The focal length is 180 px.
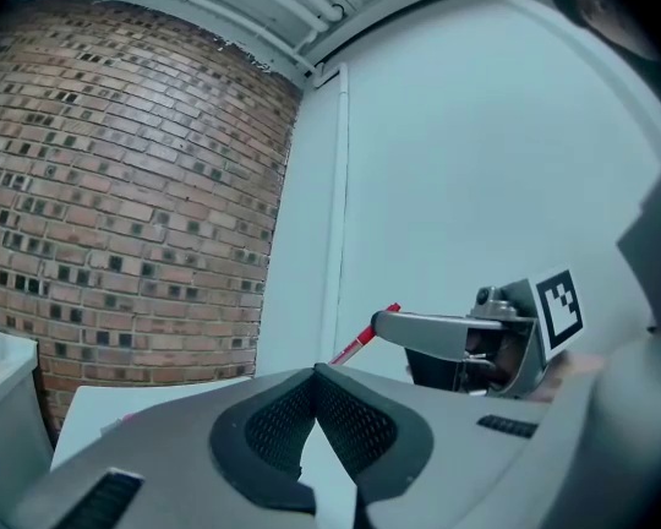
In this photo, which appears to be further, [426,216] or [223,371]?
[223,371]

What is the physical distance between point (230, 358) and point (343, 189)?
2.534 feet

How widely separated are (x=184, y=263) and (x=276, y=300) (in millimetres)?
373

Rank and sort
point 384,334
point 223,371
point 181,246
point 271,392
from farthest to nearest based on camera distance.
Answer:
point 223,371 → point 181,246 → point 384,334 → point 271,392

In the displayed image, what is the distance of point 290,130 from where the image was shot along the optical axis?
0.95 m

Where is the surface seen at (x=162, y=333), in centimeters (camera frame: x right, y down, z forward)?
(-56.4, 22.6, 44.9)

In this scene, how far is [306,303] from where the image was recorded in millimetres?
590

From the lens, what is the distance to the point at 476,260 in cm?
33.7

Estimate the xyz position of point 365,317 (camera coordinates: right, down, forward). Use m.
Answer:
(0.090, 0.135, 0.456)

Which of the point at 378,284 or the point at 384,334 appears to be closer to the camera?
the point at 384,334

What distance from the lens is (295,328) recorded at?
1.956 feet

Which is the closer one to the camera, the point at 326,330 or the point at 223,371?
the point at 326,330

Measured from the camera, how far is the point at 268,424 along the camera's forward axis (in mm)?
58

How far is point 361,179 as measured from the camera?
57.4 centimetres

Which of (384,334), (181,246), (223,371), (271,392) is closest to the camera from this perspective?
(271,392)

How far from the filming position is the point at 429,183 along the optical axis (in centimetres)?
43.6

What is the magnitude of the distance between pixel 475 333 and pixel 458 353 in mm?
20

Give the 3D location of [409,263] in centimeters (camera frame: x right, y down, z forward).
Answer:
(18.7, -0.3, 42.5)

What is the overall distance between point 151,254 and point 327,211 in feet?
2.03

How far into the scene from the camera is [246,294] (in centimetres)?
71.6

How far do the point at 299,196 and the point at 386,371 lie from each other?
0.71 meters

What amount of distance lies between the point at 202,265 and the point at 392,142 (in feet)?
2.54

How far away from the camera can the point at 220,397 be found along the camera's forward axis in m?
0.06
